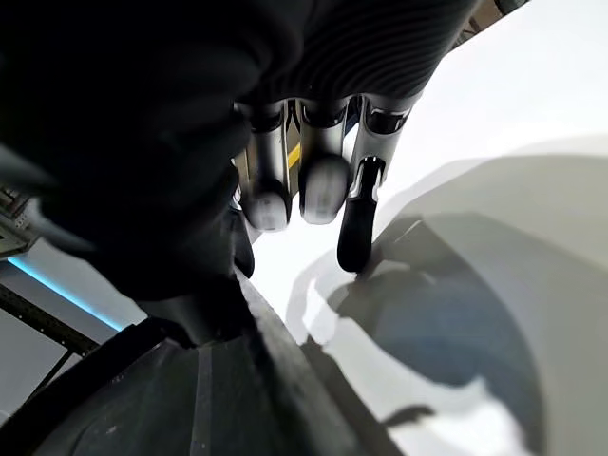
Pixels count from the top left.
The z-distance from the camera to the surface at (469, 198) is 0.116 meters.
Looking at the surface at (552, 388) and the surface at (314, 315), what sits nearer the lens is the surface at (552, 388).
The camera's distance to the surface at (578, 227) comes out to 0.080 meters.
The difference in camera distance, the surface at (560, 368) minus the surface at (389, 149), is -0.039 meters.
